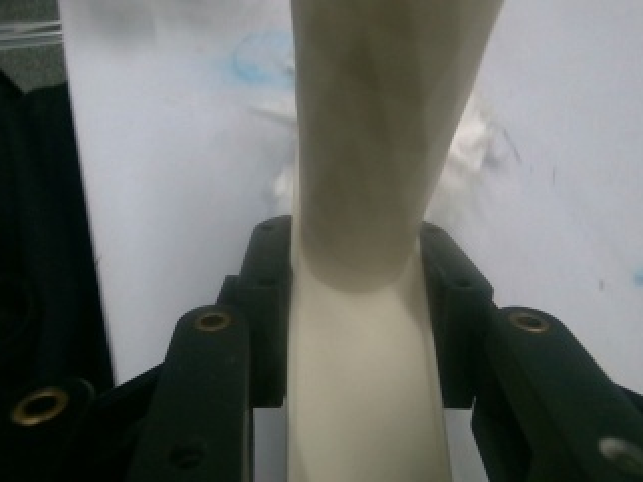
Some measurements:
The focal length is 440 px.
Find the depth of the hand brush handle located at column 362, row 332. ~8.3 cm
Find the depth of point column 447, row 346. ~8.2 cm
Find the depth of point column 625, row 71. ~27.3 cm
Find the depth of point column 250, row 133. ~21.1 cm
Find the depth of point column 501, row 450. ~6.9 cm
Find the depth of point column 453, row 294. ~7.9 cm
